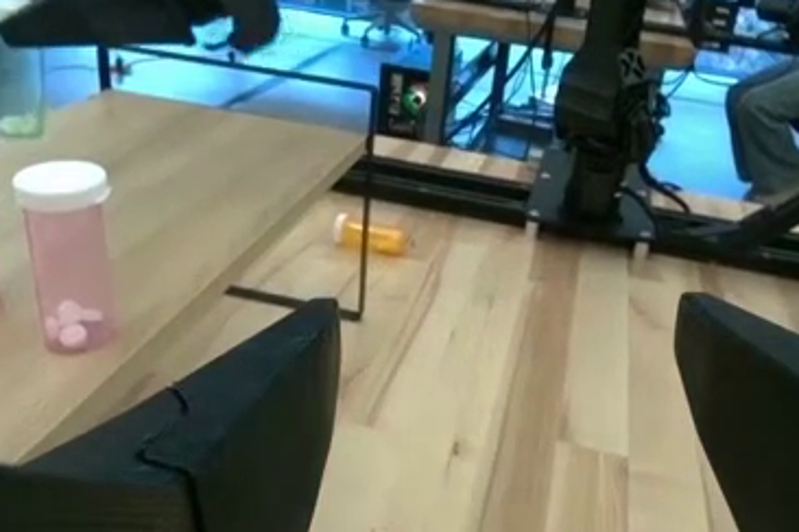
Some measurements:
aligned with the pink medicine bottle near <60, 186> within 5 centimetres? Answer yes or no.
no
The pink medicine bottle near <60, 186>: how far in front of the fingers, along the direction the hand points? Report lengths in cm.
Around 11.5 centimetres forward.
